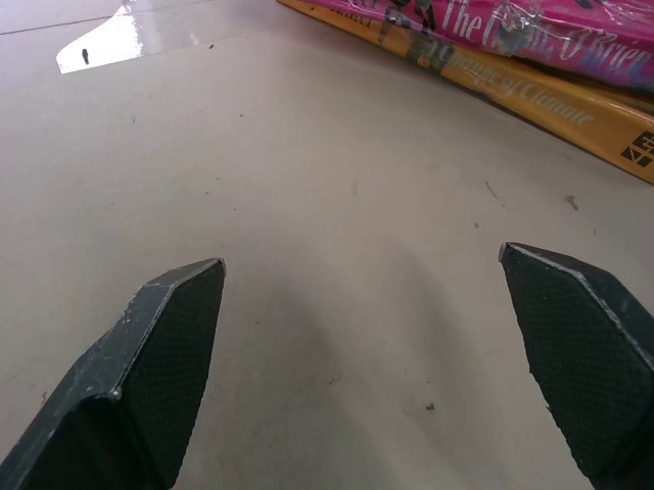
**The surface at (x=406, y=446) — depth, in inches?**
4

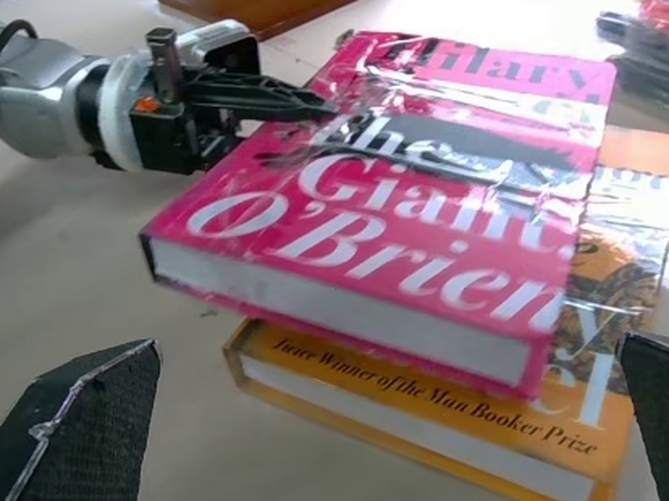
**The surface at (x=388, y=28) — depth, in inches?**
22

